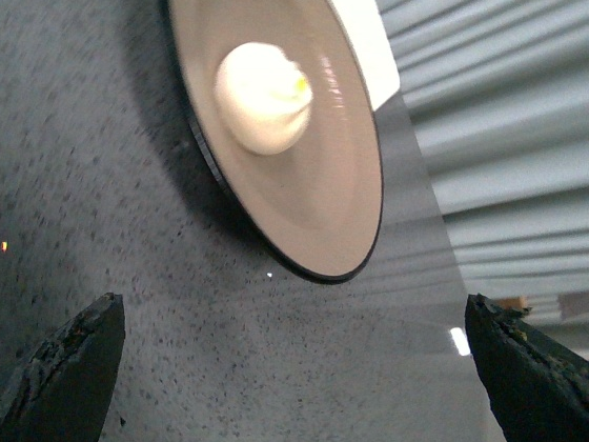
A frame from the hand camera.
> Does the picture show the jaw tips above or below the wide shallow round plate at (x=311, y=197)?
below
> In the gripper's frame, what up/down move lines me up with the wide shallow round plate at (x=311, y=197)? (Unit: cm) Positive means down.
5.8
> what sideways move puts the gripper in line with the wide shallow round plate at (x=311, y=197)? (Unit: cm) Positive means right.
3.0
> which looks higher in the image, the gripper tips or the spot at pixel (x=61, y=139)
the spot at pixel (x=61, y=139)
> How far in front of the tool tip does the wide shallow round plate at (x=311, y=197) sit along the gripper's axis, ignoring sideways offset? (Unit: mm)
166
